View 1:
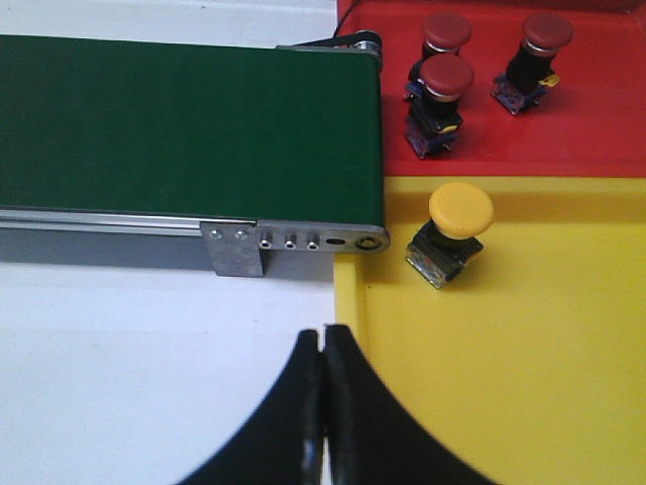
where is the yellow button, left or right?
right

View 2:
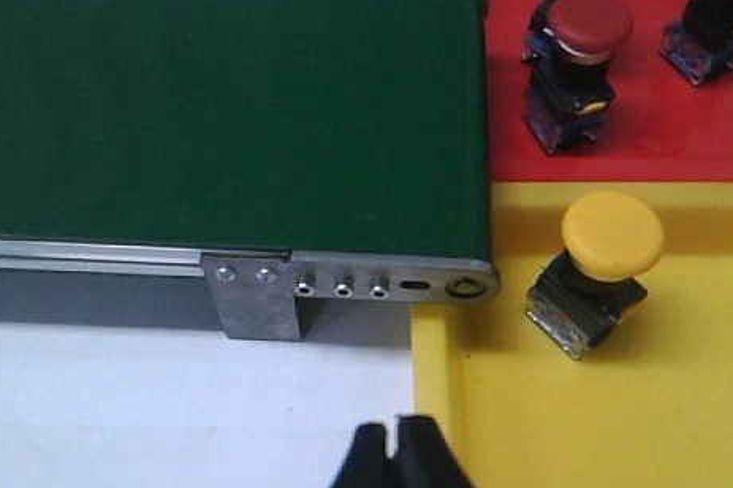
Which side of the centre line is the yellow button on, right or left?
right

